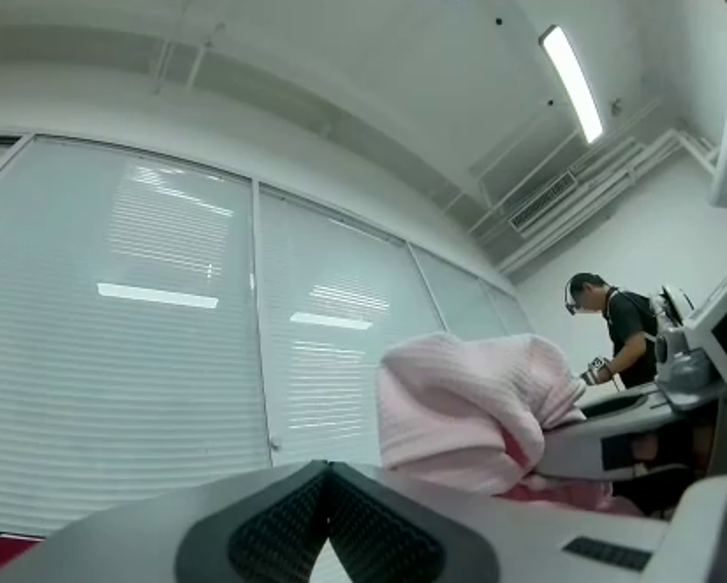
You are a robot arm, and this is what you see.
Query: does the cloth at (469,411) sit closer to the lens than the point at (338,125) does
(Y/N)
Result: Y.
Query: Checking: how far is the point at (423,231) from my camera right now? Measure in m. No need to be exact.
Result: 2.15 metres.
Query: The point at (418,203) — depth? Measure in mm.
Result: 2567 millimetres.
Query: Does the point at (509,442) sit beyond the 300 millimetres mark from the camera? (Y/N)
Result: N.
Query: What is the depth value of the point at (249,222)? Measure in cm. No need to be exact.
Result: 101 centimetres.
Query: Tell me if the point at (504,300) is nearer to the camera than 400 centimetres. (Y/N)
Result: Y.
